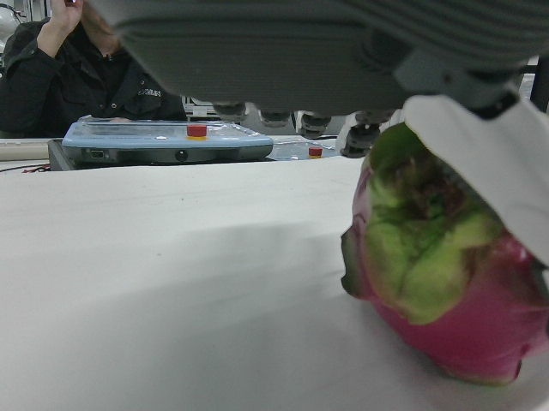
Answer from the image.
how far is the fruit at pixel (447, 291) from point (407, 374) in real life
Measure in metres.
0.07
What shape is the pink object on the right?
Rounded, roughly oval
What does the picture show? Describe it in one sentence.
A robotic hand is at a pink dragon fruit with green tips on a white surface, while a person in a dark jacket sits behind a device with a red button.
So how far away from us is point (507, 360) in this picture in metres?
0.13
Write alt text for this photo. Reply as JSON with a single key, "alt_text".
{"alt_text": "A robot hand next to a pink and green dragon fruit on a white table, with a person in dark clothing in the background"}
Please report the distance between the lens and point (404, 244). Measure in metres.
0.13
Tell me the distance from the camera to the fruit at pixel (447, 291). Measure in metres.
0.12
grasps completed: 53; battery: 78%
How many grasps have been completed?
53 grasps
